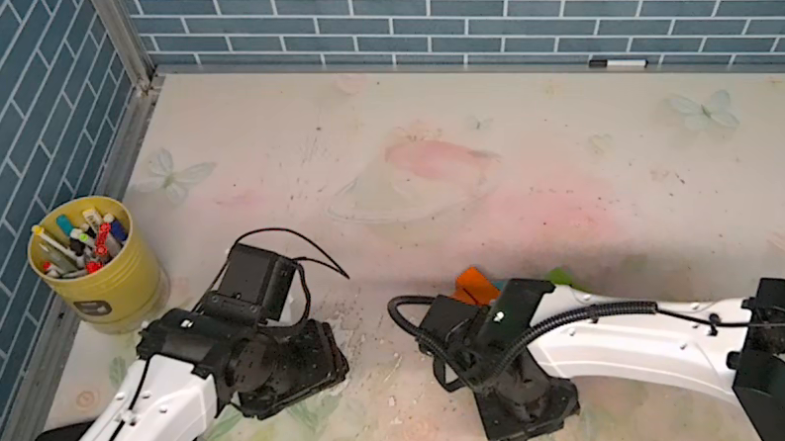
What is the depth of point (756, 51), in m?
1.257
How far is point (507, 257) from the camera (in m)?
1.012
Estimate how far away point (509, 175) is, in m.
1.104
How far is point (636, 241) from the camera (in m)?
1.021
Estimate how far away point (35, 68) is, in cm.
96.8
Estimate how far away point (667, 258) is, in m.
1.007
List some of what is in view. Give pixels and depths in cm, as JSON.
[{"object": "yellow pen cup", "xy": [90, 252], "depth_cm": 90.0}]
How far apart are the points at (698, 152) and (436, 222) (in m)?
0.432
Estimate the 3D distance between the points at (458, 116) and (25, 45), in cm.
61.5
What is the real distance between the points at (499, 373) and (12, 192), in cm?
68.3
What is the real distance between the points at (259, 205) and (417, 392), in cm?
36.5
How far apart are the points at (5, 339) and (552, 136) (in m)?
0.792
